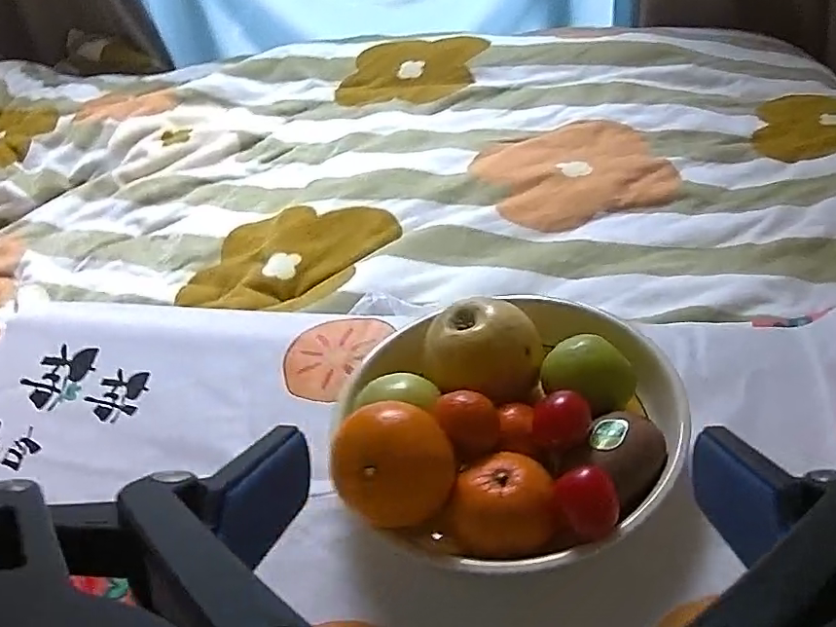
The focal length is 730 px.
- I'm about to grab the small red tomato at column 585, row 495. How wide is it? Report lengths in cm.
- Roughly 2.9 centimeters.
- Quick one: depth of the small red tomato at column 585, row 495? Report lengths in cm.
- 33.1 centimeters from the camera.
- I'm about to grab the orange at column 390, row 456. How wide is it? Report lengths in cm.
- Best guess: 6.0 centimeters.
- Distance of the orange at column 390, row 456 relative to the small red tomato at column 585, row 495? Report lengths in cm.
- They're about 9.3 centimeters apart.
